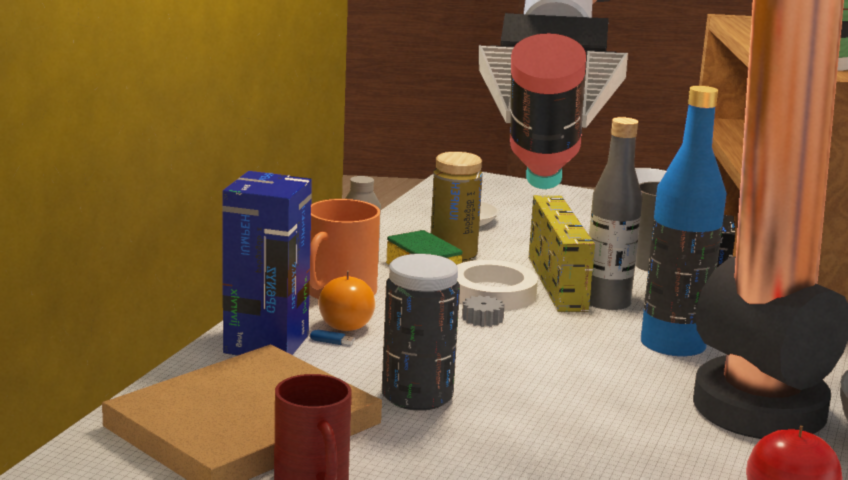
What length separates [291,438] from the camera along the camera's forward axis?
1.16 metres

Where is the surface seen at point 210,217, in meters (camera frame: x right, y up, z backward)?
(-0.299, 0.031, -1.858)

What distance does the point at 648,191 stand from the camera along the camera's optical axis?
69.66 inches

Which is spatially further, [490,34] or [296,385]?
[490,34]

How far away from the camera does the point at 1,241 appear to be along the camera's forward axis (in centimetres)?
143.6

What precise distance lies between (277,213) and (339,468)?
1.040 ft

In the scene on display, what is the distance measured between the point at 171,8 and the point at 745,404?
86.0cm

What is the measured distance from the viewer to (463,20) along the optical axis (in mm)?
4810

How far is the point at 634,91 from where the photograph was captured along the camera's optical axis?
4.89 meters

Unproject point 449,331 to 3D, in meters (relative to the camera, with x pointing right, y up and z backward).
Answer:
(0.025, -0.092, -1.328)

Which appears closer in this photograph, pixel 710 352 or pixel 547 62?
pixel 547 62

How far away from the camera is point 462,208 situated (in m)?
1.72

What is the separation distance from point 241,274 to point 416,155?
3.59 meters

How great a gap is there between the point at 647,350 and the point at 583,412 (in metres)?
0.19

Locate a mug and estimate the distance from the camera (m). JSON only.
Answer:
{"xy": [343, 242], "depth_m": 1.580}

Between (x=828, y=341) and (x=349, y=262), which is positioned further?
(x=349, y=262)

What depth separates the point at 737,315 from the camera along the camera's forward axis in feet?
4.34

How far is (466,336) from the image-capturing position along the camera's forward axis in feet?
5.02
